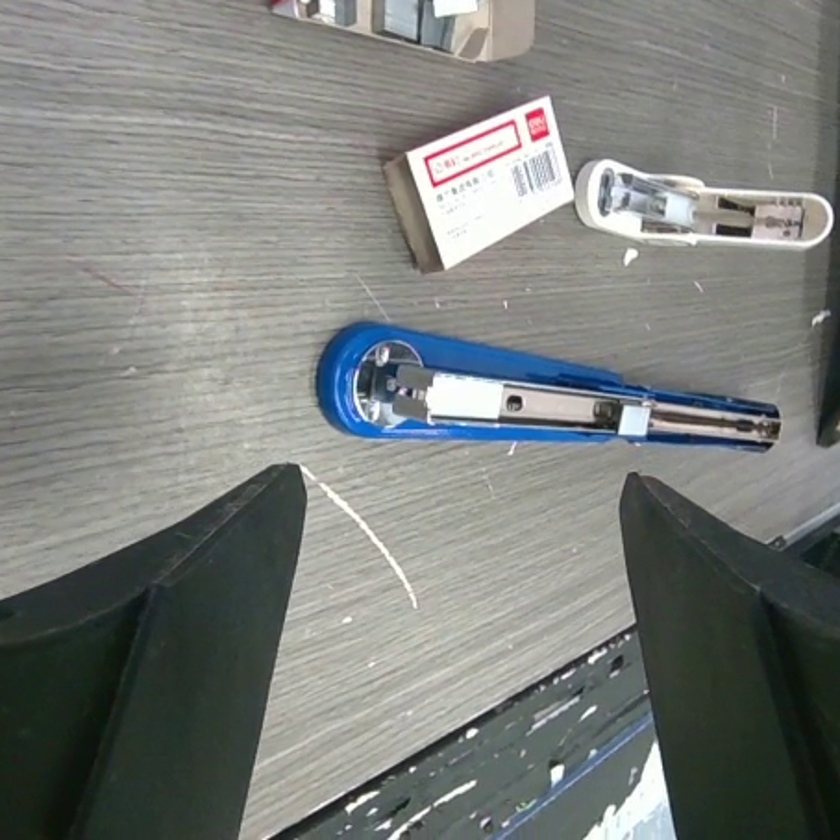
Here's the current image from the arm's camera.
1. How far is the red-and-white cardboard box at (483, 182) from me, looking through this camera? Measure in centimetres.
23.6
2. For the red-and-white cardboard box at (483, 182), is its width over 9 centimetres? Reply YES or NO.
NO
